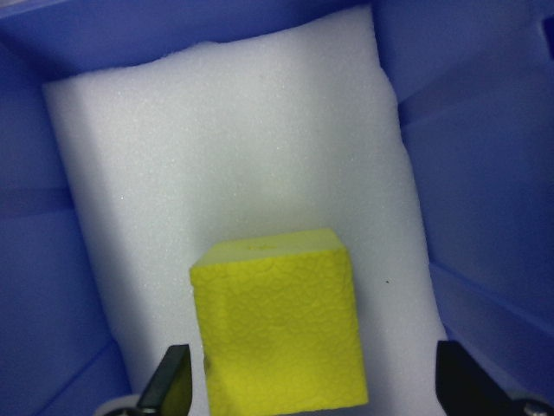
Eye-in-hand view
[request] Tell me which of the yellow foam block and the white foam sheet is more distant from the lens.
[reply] the white foam sheet
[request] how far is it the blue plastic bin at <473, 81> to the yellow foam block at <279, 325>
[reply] about 0.106m
